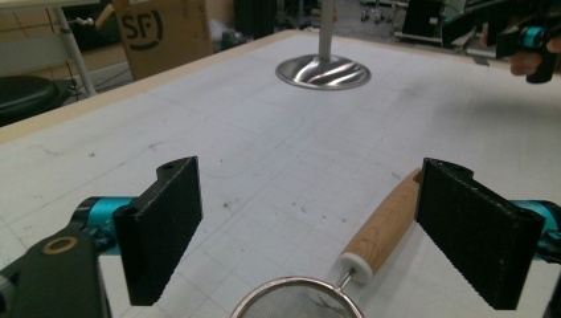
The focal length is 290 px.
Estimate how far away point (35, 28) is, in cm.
162.4
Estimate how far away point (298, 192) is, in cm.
23.4
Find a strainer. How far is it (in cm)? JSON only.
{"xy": [289, 297], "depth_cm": 16.3}
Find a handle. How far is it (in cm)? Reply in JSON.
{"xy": [368, 248], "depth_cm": 16.7}
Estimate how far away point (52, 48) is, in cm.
153.7
